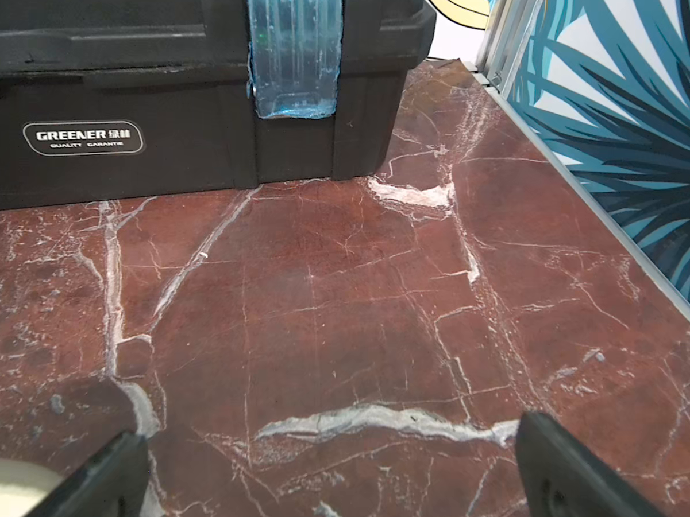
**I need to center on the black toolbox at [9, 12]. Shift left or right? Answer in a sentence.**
For alignment with the black toolbox, the direction of travel is left.

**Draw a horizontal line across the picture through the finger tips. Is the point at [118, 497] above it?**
No.

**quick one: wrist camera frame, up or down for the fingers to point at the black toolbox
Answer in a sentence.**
Pointing the TCP at the black toolbox means moving it in the image up.

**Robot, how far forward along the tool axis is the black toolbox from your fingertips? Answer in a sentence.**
The gripper's remaining advance to be level with the black toolbox is 13 cm.

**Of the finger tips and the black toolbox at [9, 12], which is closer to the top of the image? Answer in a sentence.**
The black toolbox at [9, 12] is closer to the top edge than the finger tips.

